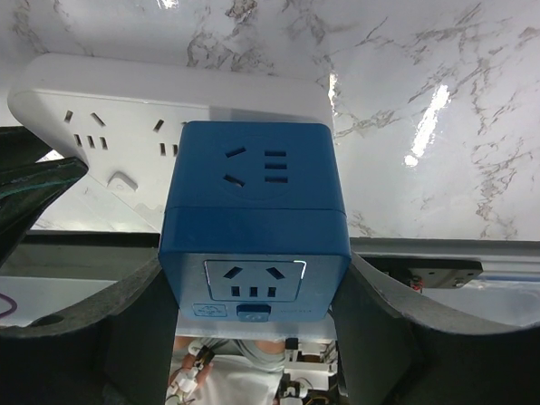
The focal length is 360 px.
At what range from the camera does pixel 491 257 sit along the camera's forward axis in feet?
1.20

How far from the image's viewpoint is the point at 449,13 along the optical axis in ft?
0.47

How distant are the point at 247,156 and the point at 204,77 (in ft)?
0.21

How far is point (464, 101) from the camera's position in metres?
0.18

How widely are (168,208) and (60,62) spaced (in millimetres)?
106

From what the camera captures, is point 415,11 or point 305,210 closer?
point 305,210

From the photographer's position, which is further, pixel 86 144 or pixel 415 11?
pixel 86 144

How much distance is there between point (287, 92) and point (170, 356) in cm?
12.0

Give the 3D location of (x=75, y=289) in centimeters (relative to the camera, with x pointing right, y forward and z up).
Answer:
(-29.9, 53.4, -13.4)

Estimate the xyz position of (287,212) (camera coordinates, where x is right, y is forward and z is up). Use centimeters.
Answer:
(0.6, 11.3, -0.3)

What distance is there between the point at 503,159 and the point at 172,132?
8.02 inches

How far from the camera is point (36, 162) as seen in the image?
16.3 centimetres

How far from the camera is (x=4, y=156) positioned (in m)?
0.16

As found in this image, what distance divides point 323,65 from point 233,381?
135.7cm

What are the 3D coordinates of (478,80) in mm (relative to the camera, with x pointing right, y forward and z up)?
(101, 173, 59)

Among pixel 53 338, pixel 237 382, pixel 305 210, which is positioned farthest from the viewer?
pixel 237 382

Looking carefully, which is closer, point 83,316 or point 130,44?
point 83,316

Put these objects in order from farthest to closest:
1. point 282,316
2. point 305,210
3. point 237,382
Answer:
1. point 237,382
2. point 282,316
3. point 305,210

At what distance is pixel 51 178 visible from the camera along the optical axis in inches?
6.58

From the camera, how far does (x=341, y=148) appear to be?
0.22 meters

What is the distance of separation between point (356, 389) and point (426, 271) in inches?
13.02

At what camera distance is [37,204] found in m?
0.17

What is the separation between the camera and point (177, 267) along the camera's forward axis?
0.11 metres
